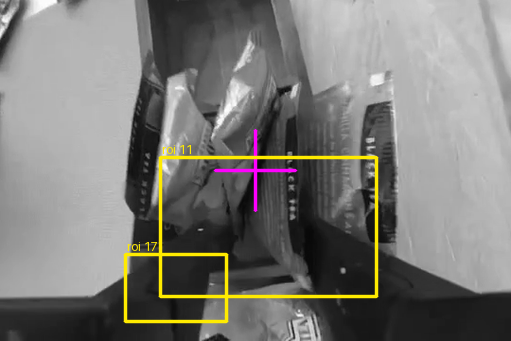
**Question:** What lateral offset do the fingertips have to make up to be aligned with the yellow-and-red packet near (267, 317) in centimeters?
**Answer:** 0.6 centimetres to the right

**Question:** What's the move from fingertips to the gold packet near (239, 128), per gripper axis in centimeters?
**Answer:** 0.6 centimetres to the left, 3.4 centimetres up, 0.6 centimetres forward

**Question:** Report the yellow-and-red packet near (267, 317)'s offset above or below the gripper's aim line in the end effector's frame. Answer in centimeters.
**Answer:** 3.9 centimetres down

